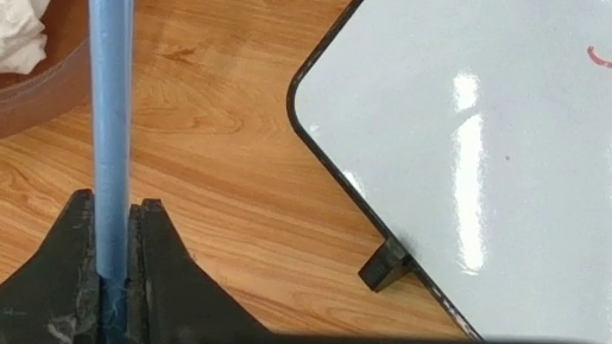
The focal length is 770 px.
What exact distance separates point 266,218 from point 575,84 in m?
0.19

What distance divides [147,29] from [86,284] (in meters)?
0.46

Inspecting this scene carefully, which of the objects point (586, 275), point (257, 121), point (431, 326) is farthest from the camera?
point (257, 121)

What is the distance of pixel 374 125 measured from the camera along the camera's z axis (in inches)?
17.06

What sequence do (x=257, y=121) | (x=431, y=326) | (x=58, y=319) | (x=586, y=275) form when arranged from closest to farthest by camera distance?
(x=58, y=319)
(x=586, y=275)
(x=431, y=326)
(x=257, y=121)

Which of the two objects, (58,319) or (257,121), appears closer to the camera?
(58,319)

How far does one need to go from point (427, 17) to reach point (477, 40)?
0.094 feet

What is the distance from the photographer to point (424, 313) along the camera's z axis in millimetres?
449

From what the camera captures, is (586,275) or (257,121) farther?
(257,121)

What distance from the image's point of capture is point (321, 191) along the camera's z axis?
477mm

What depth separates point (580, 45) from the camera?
372 millimetres

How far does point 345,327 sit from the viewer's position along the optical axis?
45.2 centimetres

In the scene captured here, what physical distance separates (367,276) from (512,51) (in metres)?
0.14

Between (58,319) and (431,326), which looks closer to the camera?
(58,319)

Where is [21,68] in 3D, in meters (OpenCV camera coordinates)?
(-0.195, -0.071, 0.500)

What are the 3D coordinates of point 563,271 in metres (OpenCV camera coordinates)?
(0.113, 0.044, 0.388)

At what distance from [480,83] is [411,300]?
0.13 metres

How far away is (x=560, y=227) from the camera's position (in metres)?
0.39

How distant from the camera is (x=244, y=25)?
521mm

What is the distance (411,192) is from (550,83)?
8.8 centimetres

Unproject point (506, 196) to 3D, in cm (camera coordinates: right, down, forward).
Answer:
(9.1, 1.1, 39.8)

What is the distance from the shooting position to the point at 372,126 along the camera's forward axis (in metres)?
0.43

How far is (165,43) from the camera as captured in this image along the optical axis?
0.53 m
